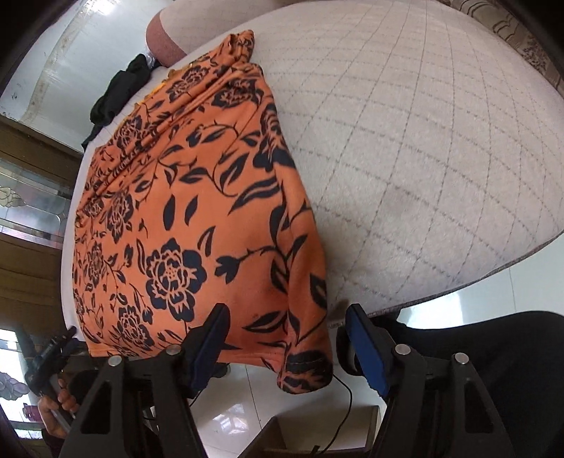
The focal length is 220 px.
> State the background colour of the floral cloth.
The background of the floral cloth is orange.
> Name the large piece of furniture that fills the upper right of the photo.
A bed
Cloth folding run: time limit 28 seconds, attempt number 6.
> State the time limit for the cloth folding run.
The time limit is 28 seconds.
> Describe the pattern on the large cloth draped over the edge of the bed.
It has a dark pattern of flowers and leaves.
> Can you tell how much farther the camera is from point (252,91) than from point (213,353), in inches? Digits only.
3.5
